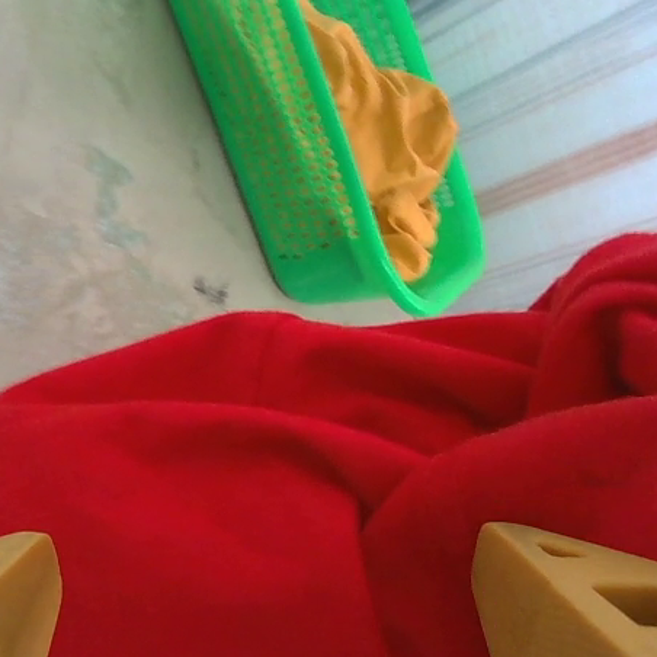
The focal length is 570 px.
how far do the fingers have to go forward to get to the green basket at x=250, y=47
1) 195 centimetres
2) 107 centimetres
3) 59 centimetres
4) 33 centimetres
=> 4
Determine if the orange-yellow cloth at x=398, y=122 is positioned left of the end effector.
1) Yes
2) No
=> 2
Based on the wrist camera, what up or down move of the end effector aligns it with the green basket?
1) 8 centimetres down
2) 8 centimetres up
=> 2
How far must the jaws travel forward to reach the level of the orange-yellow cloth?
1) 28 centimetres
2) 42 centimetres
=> 2
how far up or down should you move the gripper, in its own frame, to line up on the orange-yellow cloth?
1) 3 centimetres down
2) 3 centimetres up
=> 2
